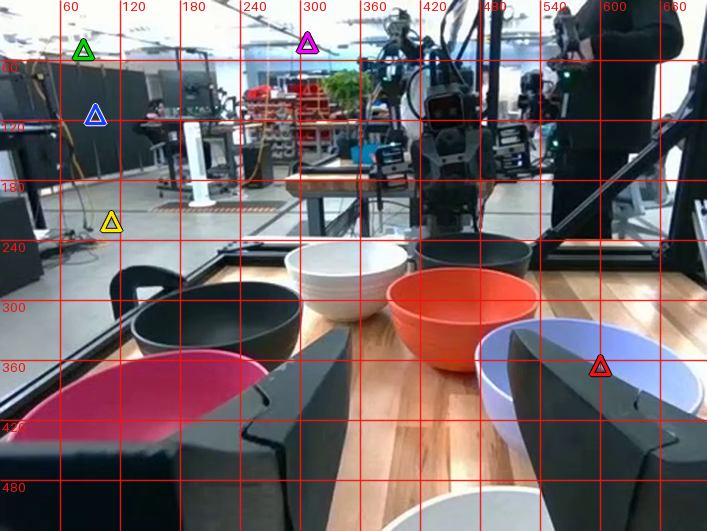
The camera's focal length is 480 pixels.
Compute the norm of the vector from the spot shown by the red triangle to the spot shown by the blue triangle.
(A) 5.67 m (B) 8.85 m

(A) 5.67 m

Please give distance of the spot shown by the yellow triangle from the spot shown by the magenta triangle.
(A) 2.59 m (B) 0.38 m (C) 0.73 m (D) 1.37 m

(A) 2.59 m

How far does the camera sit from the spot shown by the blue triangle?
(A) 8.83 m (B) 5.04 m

(B) 5.04 m

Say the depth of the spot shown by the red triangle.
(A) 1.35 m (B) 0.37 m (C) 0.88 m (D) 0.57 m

(B) 0.37 m

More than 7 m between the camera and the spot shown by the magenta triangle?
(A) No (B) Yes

(A) No

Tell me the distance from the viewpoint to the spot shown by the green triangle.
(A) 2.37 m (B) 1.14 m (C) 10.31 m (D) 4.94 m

(D) 4.94 m

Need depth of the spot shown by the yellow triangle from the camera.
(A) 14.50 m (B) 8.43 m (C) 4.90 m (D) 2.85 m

(C) 4.90 m

